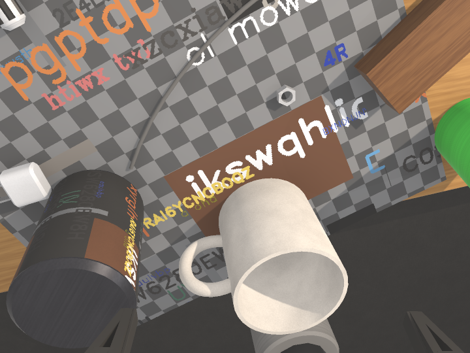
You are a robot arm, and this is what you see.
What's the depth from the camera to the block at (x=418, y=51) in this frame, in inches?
11.4 in.

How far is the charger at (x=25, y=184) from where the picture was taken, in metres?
0.303 m.

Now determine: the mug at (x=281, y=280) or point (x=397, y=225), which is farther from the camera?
Point (x=397, y=225).

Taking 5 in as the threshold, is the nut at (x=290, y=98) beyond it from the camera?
Yes.

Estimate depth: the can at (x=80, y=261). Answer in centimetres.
23.1 cm.

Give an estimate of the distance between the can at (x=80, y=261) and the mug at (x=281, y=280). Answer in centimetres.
18.2 cm.

